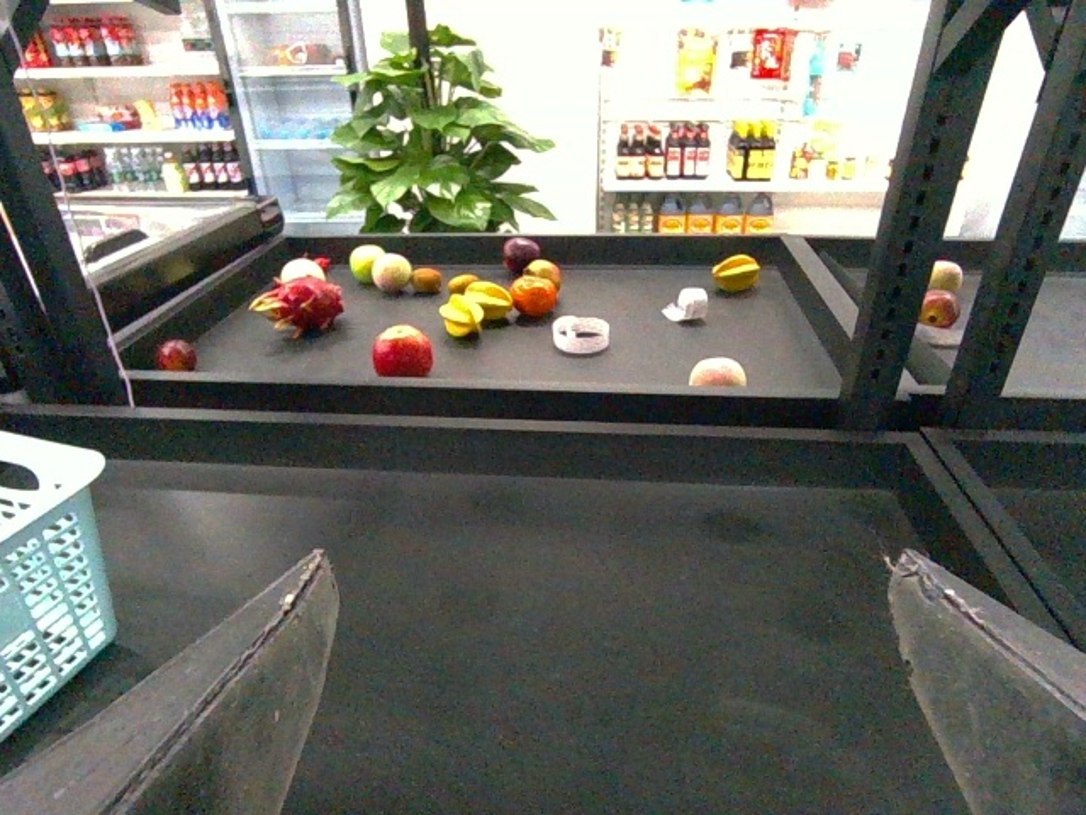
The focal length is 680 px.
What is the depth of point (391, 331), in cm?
107.2
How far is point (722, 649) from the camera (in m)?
0.616
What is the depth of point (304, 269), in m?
1.403
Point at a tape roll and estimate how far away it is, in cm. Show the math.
Pixel: (579, 335)
Opposite edges: (554, 335), (608, 335)
Size in pixels = 608 − 554 = 54 px
Physical size ≈ 9.4 cm
Depth = focal length × physical size / size in pixels = 680 × 9.4 / 54 = 118.4 cm
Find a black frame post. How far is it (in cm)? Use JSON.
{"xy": [1054, 157], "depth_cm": 65.2}
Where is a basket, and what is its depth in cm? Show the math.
Pixel: (58, 620)
Opposite edges: (57, 444), (57, 690)
Size in pixels = 690 − 444 = 246 px
Physical size ≈ 20.9 cm
Depth = focal length × physical size / size in pixels = 680 × 20.9 / 246 = 57.8 cm
